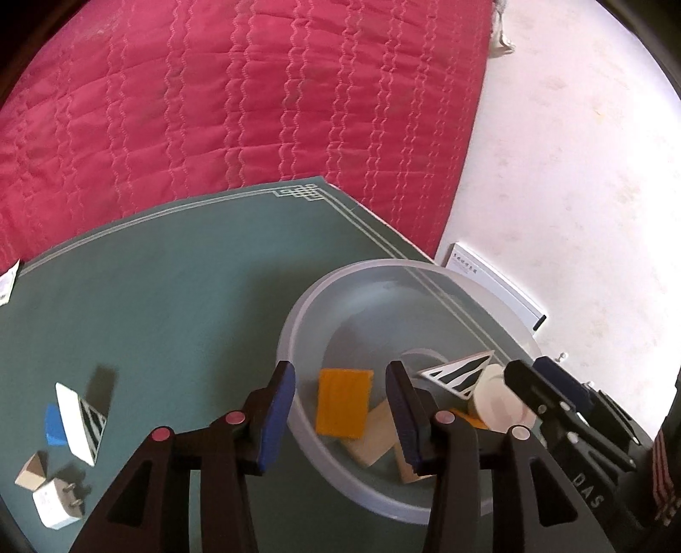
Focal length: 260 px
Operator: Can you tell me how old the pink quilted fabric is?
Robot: No, I can't tell its age from what I see.
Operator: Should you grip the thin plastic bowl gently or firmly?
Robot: Gently
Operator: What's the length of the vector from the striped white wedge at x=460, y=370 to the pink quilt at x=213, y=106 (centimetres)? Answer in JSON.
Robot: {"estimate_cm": 46.6}
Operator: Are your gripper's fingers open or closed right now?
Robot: They're open.
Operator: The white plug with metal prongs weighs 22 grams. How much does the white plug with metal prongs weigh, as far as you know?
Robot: 22 grams
